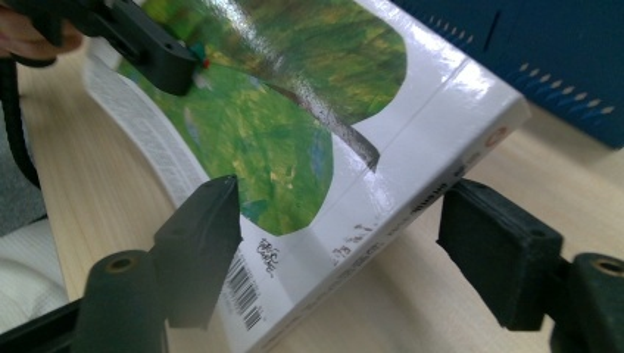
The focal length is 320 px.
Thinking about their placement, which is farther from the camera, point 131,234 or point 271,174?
point 131,234

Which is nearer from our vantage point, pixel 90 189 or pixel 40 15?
pixel 40 15

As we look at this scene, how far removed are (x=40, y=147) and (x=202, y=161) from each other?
0.523 ft

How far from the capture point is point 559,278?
6.3cm

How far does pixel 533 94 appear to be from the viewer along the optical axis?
181 millimetres

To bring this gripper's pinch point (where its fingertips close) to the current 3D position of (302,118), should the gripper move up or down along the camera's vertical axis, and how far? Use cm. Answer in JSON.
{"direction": "up", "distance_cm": 2.3}

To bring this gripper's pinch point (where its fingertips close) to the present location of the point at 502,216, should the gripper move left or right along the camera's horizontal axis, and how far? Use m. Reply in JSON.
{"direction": "right", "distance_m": 0.034}

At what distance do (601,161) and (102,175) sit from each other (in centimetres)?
27.9

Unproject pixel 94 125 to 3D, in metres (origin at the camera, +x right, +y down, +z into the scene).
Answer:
(-0.154, -0.036, 0.226)

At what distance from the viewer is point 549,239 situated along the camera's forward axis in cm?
6.3

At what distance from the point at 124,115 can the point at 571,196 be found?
238 millimetres

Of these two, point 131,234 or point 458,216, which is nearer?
point 458,216

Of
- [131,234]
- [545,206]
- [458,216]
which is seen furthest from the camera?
[131,234]

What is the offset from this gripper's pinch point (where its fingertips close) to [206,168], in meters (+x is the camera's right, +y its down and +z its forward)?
(-0.055, -0.010, 0.029)

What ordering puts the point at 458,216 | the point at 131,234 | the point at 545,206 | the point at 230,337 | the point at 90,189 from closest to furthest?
the point at 458,216 → the point at 230,337 → the point at 545,206 → the point at 131,234 → the point at 90,189

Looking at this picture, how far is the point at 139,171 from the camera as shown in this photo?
7.75 inches

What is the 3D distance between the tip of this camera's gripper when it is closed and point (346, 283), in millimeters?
52

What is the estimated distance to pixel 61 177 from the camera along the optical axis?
20.3cm

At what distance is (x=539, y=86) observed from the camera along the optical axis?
17.6cm

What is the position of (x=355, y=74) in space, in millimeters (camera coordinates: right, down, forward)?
(12, -27, 84)

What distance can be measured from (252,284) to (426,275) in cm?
8.1

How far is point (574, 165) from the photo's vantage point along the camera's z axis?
0.524 feet

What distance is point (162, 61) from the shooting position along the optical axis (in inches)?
5.24

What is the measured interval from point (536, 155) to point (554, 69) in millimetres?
45

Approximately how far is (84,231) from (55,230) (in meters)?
0.019

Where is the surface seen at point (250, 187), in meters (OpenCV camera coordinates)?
(-0.019, 0.004, 0.103)

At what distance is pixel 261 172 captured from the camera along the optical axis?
106 millimetres
